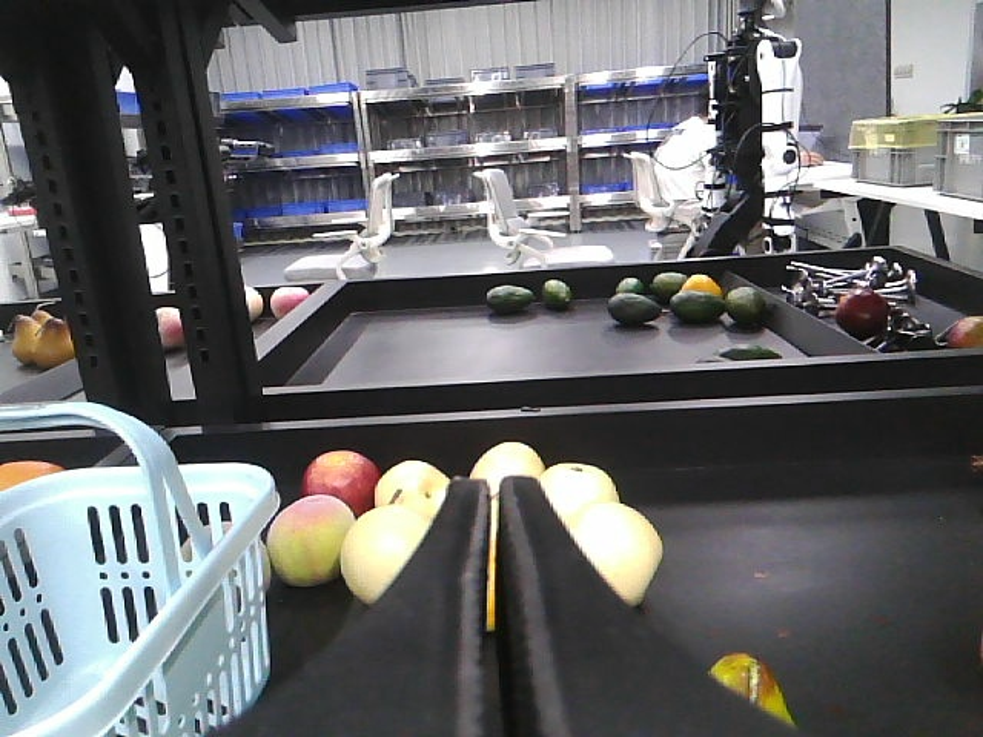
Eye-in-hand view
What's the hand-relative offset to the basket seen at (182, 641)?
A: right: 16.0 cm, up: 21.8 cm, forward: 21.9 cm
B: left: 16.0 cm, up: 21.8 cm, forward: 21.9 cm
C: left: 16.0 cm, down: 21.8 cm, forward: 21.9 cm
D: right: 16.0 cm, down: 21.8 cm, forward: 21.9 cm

C

